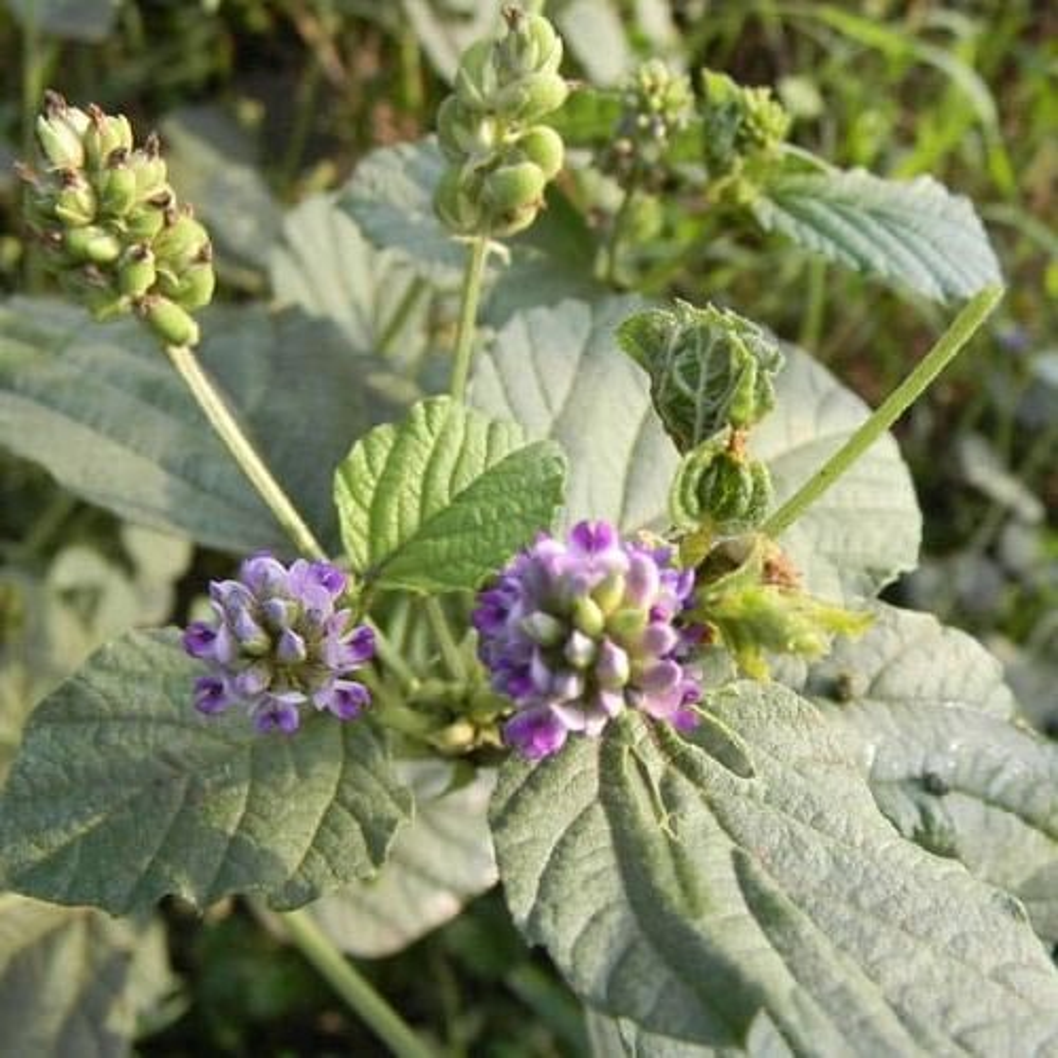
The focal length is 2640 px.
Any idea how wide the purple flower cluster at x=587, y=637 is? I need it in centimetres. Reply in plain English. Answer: Around 1.5 cm, I'd say.
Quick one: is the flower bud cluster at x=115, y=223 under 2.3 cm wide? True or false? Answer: true
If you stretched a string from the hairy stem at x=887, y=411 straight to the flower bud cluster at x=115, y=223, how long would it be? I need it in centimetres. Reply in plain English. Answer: That's roughly 5.7 cm.
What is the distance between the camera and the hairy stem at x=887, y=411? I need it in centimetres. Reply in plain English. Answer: About 18.2 cm.
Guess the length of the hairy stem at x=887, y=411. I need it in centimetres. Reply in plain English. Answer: I'd say 2.3 cm.
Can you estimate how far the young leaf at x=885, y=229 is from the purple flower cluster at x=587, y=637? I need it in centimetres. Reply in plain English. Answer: ~8.2 cm
